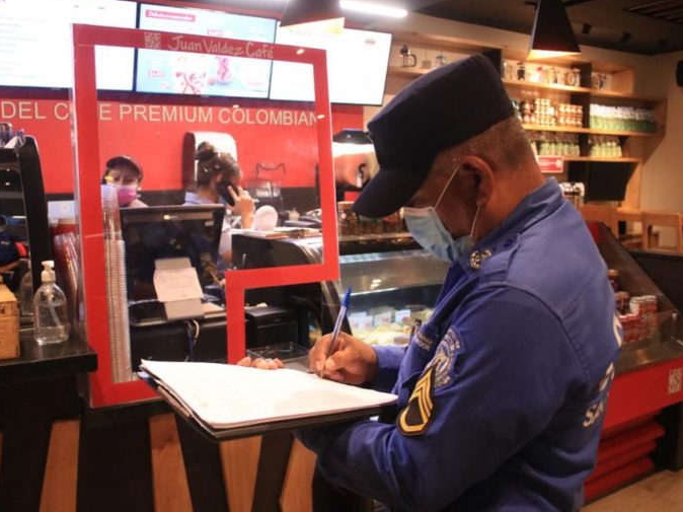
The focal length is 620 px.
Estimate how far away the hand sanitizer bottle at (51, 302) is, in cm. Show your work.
Edge pixels: (46, 260), (53, 344)
Actual size ≈ 21.8 cm
Size in the image = sqrt((53 - 46)^2 + (344 - 260)^2) = 84 px
Distance = focal length * actual size / size in the image = 620 * 21.8 / 84 = 160.9 cm
